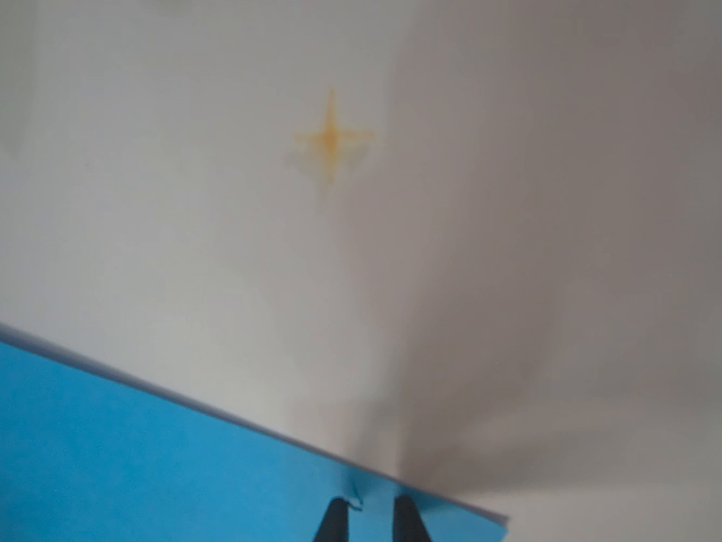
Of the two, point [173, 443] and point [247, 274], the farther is point [173, 443].
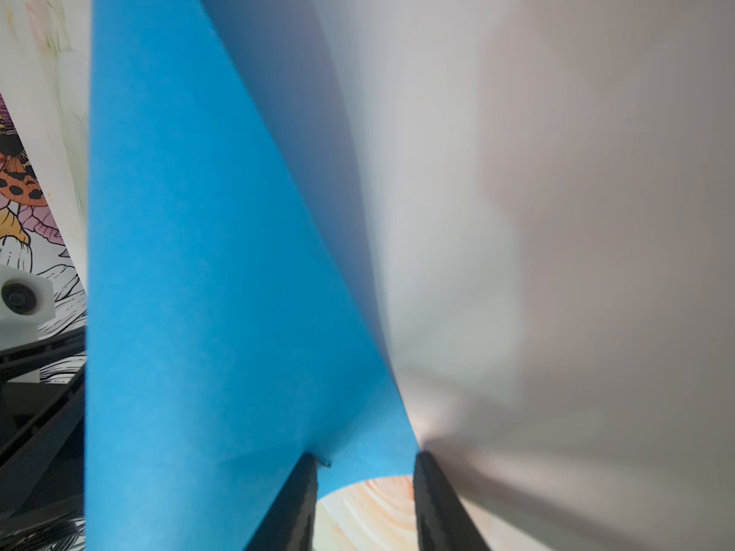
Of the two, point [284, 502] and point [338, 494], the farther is point [338, 494].
